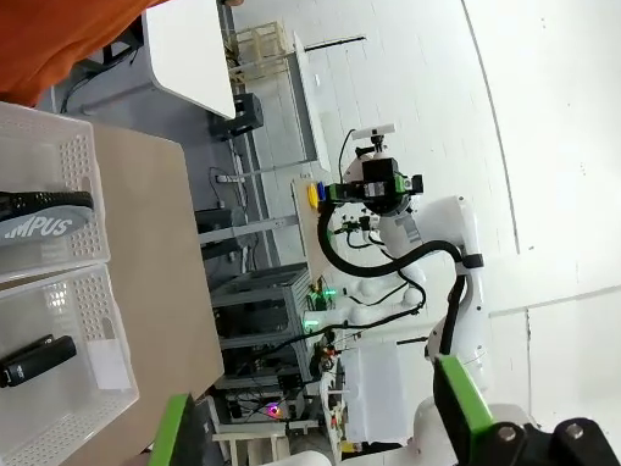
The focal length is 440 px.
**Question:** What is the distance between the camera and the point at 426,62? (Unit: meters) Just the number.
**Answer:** 4.18

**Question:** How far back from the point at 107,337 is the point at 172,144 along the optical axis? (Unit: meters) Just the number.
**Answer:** 0.42

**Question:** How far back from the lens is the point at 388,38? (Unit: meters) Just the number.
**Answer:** 4.23

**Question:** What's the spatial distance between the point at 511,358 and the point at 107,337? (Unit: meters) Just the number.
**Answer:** 4.49

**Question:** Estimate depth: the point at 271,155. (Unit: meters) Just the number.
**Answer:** 4.52

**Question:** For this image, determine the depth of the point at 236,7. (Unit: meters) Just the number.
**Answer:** 4.51

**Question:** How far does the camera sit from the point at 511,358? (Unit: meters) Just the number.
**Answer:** 4.21

